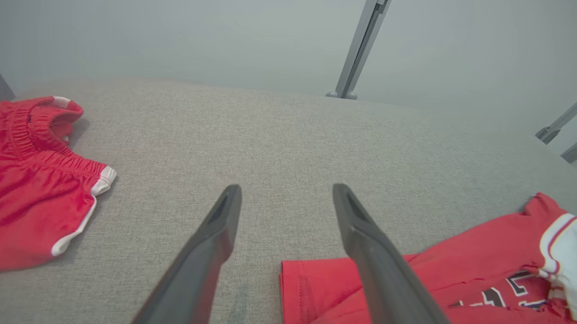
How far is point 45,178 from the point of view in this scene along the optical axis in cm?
18.7

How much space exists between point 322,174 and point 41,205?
0.851 feet

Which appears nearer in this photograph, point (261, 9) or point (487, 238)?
point (487, 238)

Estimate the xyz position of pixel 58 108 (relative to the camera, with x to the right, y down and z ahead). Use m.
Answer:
(-0.248, -0.058, 0.245)

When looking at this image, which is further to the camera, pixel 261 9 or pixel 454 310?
pixel 261 9

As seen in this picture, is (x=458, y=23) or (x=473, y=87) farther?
(x=473, y=87)

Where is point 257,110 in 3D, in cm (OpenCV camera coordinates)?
(-4.7, -7.8, 35.8)

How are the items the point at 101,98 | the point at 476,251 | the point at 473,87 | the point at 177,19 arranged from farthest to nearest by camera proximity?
the point at 473,87, the point at 177,19, the point at 101,98, the point at 476,251

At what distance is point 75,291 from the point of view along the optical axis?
15.9cm

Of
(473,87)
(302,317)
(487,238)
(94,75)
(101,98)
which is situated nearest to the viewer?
(302,317)

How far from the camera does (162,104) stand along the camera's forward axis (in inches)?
13.10

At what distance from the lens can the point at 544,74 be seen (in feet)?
2.515

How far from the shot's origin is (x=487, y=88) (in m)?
0.792

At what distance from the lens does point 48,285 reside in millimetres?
159

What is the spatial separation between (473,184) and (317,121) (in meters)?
0.241

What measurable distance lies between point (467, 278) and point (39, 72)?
95.5 cm

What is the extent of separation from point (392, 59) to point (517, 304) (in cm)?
67.3

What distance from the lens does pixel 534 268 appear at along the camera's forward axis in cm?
20.4

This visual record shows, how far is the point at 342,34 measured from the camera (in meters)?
0.623

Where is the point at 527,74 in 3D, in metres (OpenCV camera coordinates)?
(0.836, -0.309, 0.762)

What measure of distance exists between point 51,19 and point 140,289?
2.270 ft

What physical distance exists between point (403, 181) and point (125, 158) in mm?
326

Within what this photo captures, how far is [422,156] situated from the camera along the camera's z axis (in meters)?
0.340
